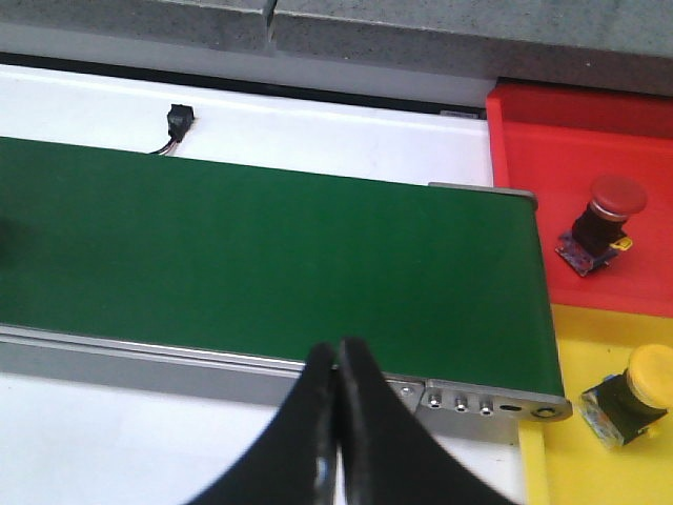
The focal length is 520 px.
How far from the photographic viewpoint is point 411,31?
462 mm

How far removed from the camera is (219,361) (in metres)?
0.296

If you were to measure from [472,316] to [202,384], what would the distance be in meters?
0.172

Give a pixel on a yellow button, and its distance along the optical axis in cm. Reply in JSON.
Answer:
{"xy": [631, 401], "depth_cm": 30.0}

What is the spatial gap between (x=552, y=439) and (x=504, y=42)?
32.6 centimetres

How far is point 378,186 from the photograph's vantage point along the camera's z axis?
0.373m

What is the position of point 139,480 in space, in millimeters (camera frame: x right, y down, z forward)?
(-117, 145, 316)

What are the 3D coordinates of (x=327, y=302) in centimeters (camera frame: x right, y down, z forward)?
(-0.3, 3.8, 31.5)

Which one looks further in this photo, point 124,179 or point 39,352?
point 124,179

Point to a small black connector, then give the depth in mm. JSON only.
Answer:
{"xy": [178, 118], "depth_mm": 495}

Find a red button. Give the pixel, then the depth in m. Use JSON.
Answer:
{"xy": [598, 223], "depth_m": 0.378}

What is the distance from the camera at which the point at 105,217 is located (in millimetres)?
347

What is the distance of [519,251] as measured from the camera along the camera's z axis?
1.128 ft

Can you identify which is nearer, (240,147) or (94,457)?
(94,457)

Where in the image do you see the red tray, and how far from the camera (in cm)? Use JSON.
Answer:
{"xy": [548, 200], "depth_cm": 46.7}

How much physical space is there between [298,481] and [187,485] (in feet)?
0.944

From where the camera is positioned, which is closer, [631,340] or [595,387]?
[595,387]

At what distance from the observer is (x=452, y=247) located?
343 mm

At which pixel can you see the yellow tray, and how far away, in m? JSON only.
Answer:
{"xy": [588, 463], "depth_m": 0.326}

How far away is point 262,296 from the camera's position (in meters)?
0.315

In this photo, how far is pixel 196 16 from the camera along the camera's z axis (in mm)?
473

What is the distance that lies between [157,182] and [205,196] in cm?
3.7
